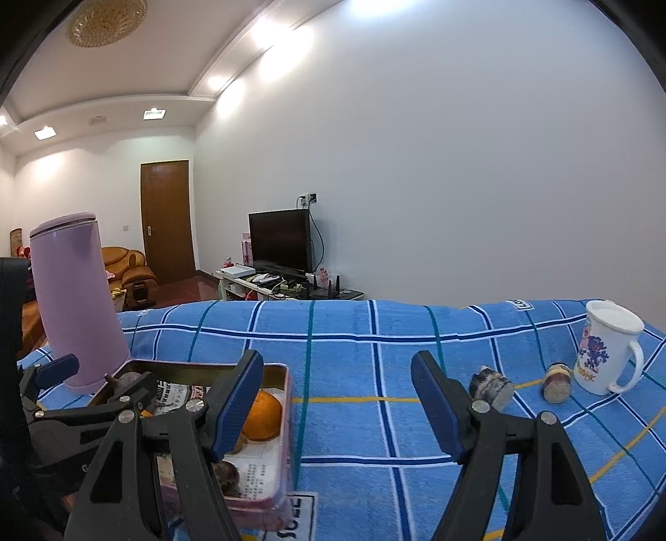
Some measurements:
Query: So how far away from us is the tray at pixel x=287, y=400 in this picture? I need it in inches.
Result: approximately 7.5 inches
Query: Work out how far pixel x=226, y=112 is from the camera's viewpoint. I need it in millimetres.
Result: approximately 2443 millimetres
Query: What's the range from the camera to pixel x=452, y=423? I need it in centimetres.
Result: approximately 6.9 centimetres
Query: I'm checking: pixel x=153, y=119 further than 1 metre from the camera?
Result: yes
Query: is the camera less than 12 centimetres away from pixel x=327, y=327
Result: no
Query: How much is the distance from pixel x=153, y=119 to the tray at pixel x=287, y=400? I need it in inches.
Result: approximately 179.1 inches
